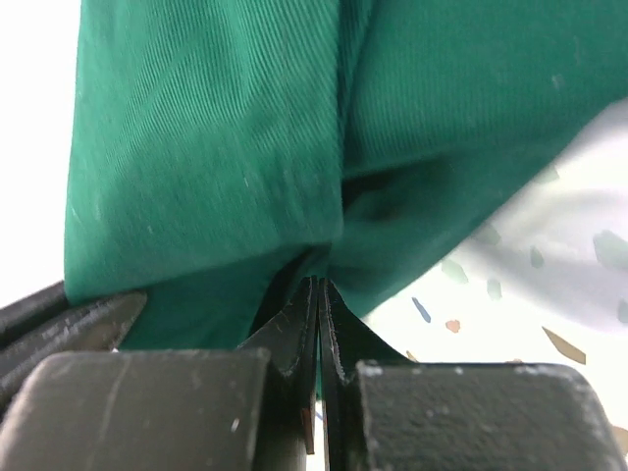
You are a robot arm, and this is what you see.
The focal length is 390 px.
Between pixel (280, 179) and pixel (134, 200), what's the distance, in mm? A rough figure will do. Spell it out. Thirty-six millimetres
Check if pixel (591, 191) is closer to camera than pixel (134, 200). No
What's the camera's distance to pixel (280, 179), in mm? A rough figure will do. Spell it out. Eighty-three millimetres
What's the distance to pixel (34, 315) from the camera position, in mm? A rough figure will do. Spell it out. One hundred nine millimetres
